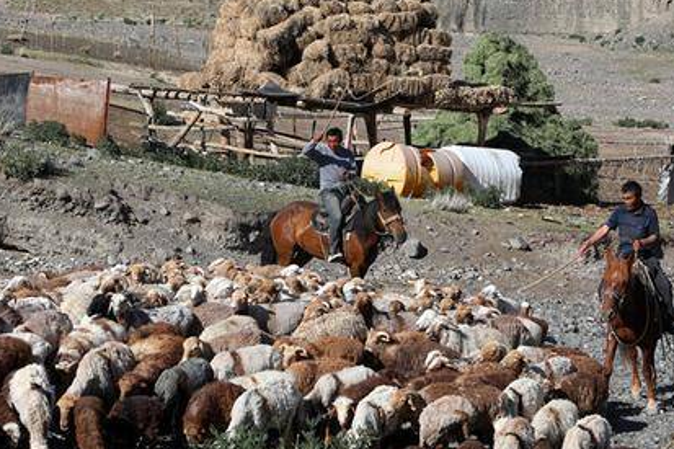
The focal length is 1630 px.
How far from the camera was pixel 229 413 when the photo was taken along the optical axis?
12.9 m

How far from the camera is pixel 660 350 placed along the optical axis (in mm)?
19697

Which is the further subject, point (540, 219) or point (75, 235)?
point (540, 219)

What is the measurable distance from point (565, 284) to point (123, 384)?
11.8 m

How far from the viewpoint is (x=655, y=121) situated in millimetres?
47802

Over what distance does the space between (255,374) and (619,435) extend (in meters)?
3.63

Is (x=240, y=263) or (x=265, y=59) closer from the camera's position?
(x=240, y=263)

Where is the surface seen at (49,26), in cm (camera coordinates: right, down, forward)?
(-1204, -828, 6785)

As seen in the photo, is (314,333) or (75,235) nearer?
(314,333)

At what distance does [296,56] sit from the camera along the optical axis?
31.0 meters

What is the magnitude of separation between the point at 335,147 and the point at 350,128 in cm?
1020

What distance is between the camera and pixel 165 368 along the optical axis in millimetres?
13603

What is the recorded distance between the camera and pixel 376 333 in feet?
51.4

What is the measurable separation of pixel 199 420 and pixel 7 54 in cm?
3560

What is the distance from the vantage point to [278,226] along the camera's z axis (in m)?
21.4

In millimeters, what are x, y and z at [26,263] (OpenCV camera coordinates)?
(-4173, 528, 21809)

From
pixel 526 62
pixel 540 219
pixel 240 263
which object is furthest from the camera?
pixel 526 62

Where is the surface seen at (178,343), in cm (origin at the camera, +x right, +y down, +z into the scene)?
(-140, 106, 1441)

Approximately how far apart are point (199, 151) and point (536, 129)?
7.59 metres

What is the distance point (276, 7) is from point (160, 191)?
25.9 ft

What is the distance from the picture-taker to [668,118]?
49798 millimetres

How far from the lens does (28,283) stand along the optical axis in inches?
689

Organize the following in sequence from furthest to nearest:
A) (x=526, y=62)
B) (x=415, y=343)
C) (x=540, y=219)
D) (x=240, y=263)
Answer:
(x=526, y=62) → (x=540, y=219) → (x=240, y=263) → (x=415, y=343)
